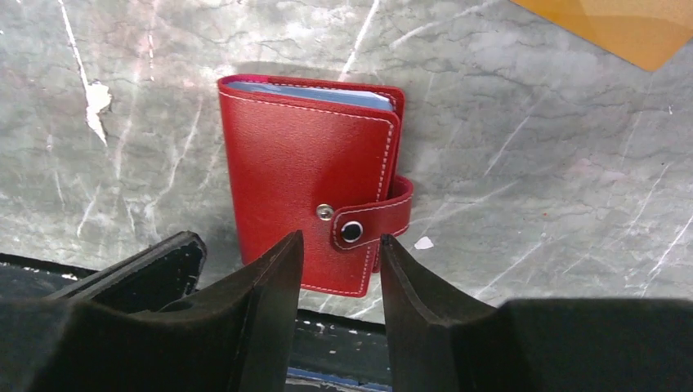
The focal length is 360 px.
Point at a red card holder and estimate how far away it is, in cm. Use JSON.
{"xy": [314, 149], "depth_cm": 14.7}
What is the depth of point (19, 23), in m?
0.15
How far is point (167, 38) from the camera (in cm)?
14.8
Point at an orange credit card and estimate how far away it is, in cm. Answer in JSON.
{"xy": [641, 28], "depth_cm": 12.3}
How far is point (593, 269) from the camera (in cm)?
18.5
